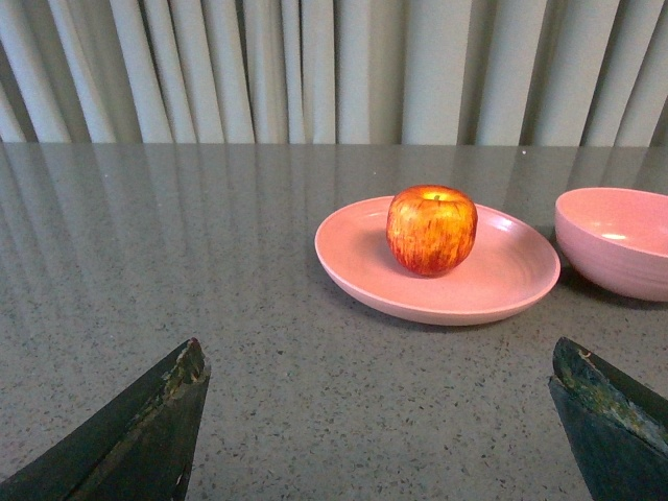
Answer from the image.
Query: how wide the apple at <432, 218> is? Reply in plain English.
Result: For the apple at <432, 218>, the width is 7 cm.
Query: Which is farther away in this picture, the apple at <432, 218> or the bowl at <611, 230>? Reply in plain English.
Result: From the camera's viewpoint, the farther of the apple at <432, 218> and the bowl at <611, 230> is the bowl.
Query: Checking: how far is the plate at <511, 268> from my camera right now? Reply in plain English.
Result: In camera coordinates, the plate at <511, 268> has a depth of 35 cm.
